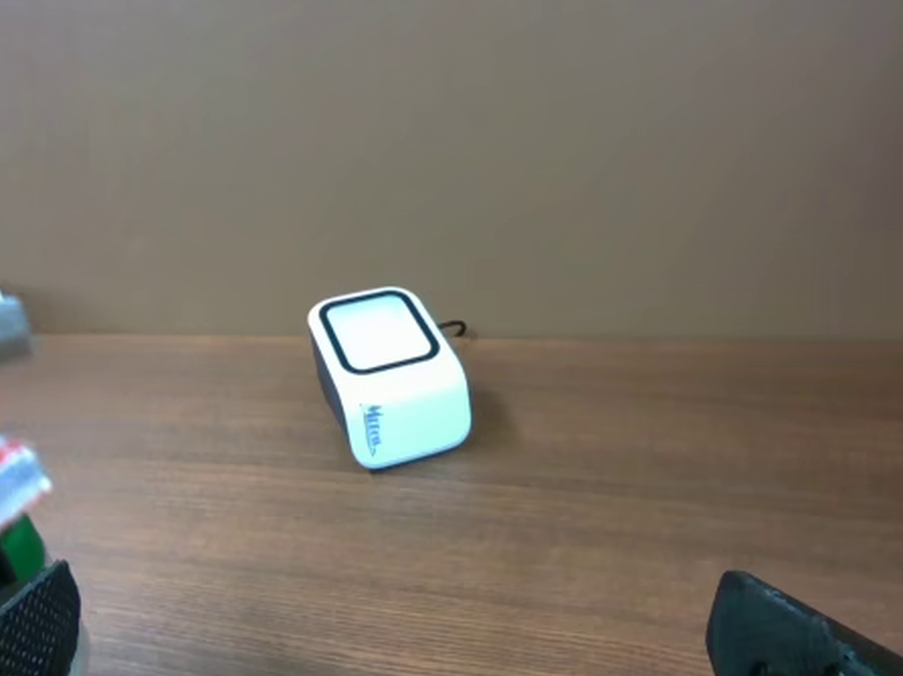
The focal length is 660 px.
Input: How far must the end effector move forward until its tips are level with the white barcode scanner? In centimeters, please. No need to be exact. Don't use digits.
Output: thirty-three centimetres
